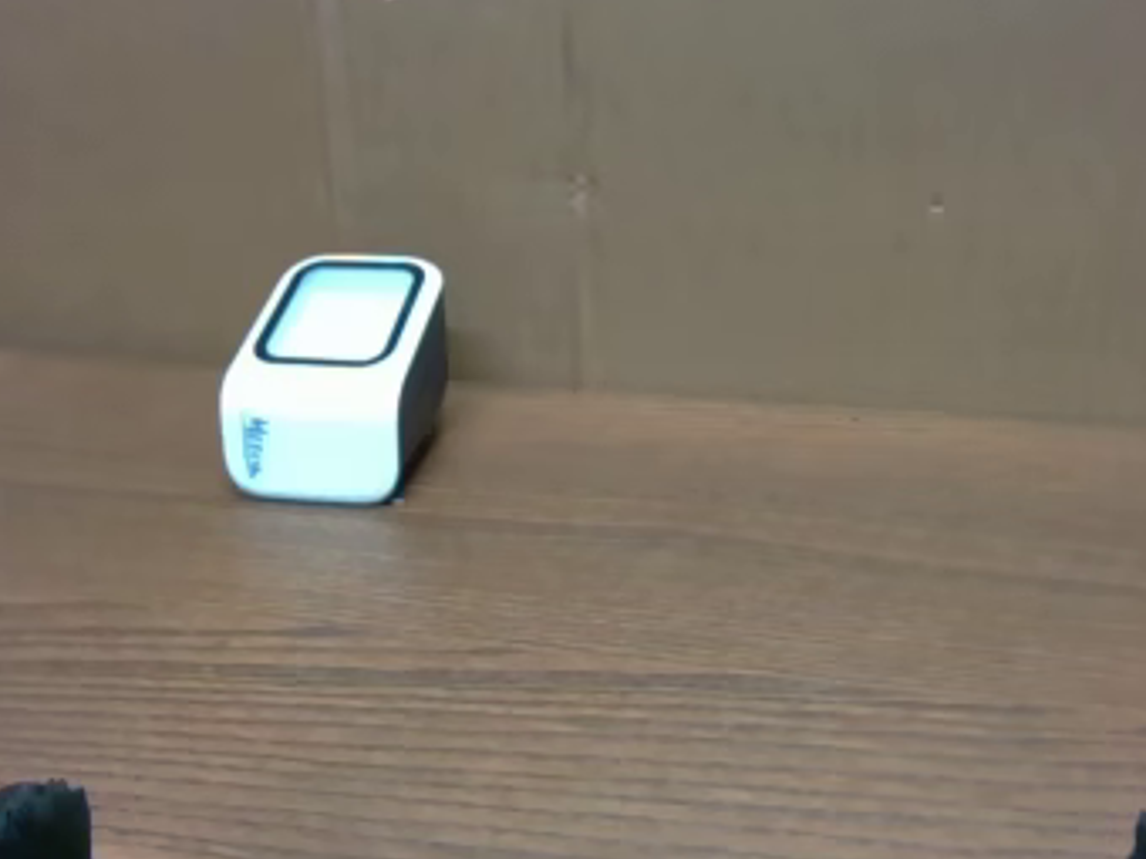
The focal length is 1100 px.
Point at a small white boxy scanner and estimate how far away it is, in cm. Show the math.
Location: (338, 368)
Endpoints: (224, 380), (446, 380)
Apparent span = 446 − 224 = 222 px
True span ≈ 11.1 cm
Distance = focal length × true span / apparent span = 1100 × 11.1 / 222 = 55.0 cm
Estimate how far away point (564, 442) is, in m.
0.587
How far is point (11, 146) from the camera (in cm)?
68.4
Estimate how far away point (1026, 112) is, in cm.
53.8
